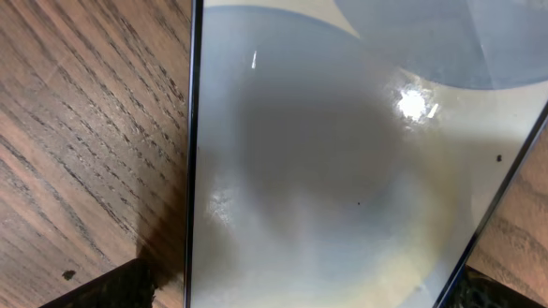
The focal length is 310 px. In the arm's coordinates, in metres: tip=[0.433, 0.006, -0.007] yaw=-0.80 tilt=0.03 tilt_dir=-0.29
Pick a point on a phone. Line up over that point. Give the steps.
Phone: at (371, 103)
Where the gripper would land: (297, 276)
Offset right in the image ≈ 0.018 m
Offset up in the image ≈ 0.054 m
Image right, in the arm's axes = (cos(yaw), sin(yaw)) = (cos(-0.80), sin(-0.80)) = (0.697, -0.717)
Image up, in the arm's axes = (-sin(yaw), cos(yaw)) = (0.717, 0.697)
Move = offset right × image right + offset up × image up = 0.018 × (0.697, -0.717) + 0.054 × (0.717, 0.697) = (0.051, 0.025) m
Goal = tip + move = (0.433, 0.006) + (0.051, 0.025) = (0.484, 0.031) m
Distance to move = √(0.051² + 0.025²) = 0.057 m
Already lined up (within 0.02 m)? 0.057 ≥ 0.02, so no
